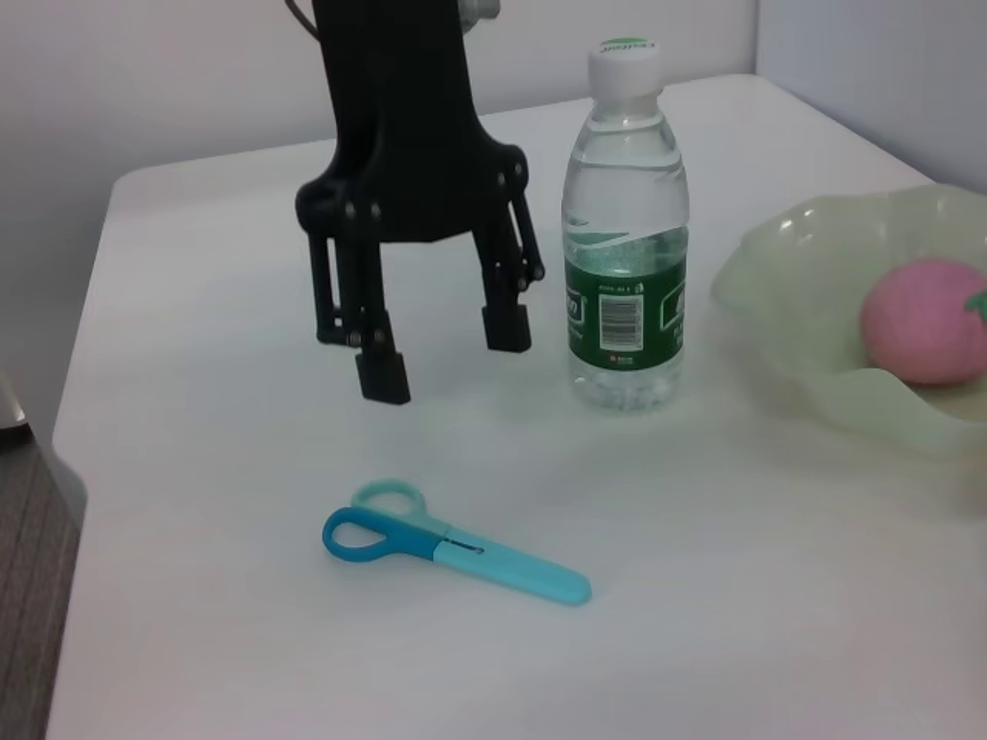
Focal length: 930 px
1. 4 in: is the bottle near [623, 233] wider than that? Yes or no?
no
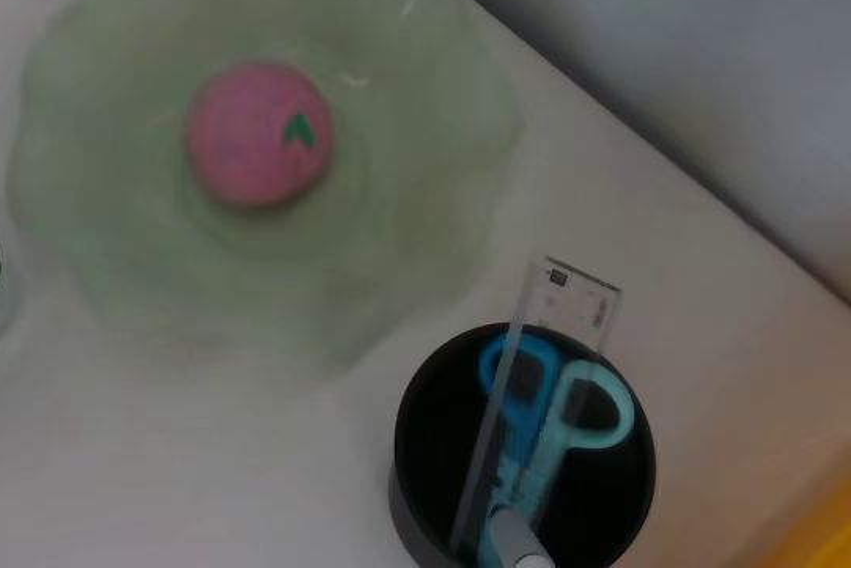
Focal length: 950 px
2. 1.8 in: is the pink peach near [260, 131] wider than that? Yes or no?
yes
